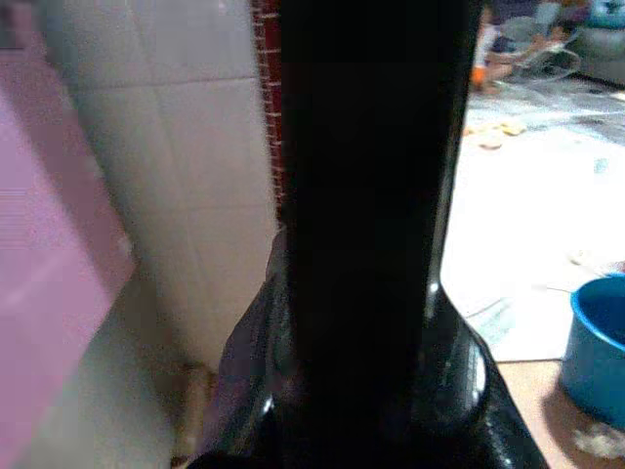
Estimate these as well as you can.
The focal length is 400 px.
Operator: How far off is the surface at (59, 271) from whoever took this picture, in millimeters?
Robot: Maybe 502mm.
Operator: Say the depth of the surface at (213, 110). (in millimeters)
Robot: 689mm, roughly.
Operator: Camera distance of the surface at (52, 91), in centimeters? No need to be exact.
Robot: That's 54cm.
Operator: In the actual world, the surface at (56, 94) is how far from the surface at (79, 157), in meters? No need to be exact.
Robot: Around 0.09m, point to point.
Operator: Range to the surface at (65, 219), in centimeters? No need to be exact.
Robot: 53cm, roughly.
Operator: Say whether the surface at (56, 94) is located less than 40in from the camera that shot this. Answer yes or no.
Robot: Yes
